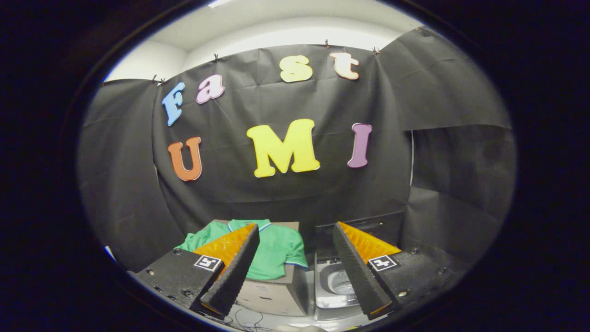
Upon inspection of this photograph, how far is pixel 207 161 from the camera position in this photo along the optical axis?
0.843 metres

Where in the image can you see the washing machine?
(334,283)

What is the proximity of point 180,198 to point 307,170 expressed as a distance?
1.028m

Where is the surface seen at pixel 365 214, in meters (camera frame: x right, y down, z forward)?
(0.475, 0.382, 0.946)

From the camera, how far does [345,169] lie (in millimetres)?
882

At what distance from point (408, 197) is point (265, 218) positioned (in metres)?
1.011

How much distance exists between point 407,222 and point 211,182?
1.397 metres

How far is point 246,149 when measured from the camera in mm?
837

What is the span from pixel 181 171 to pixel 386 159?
1.446m

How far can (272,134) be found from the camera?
0.818 meters

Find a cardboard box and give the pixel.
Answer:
(272, 295)

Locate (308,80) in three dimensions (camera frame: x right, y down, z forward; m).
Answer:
(0.053, -0.603, 0.749)

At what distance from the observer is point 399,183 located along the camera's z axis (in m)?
0.848

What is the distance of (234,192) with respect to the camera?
0.893 metres

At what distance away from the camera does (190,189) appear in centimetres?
87.2

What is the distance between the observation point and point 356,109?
2.609 ft

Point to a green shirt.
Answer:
[276, 249]
